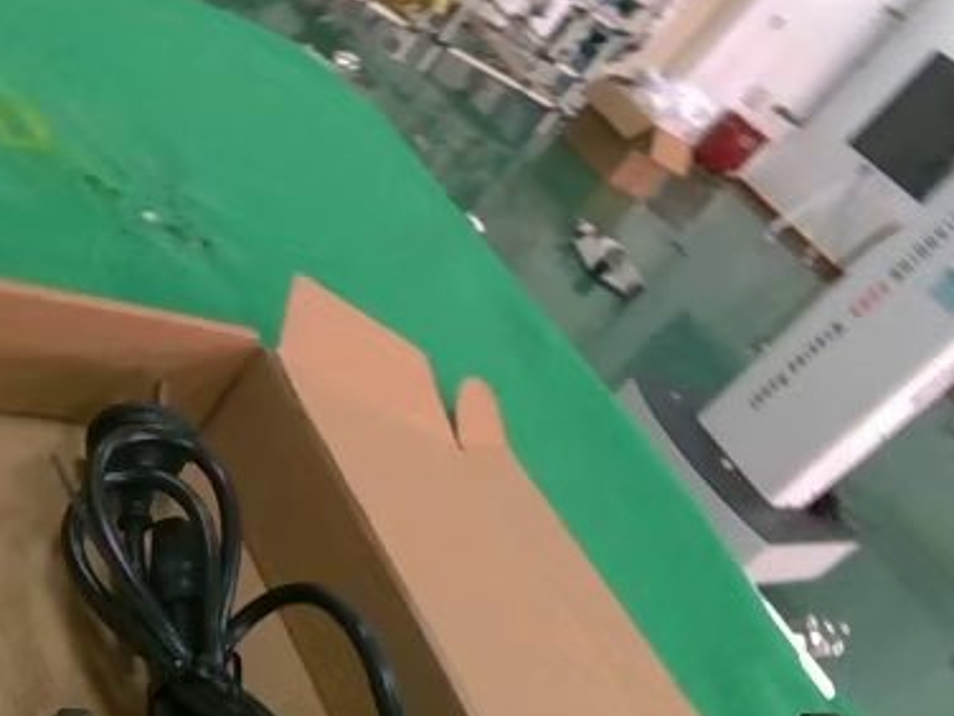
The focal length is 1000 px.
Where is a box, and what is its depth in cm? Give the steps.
Pixel: (615, 138)
Edge pixels: (586, 100), (663, 181)
Apparent size = √((663 − 586)² + (181 − 100)²) = 112 px
Physical size ≈ 62.1 cm
Distance = focal length × physical size / apparent size = 1000 × 62.1 / 112 = 554.5 cm
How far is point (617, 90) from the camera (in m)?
5.397
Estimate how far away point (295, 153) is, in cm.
70.9
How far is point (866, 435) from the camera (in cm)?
222.4
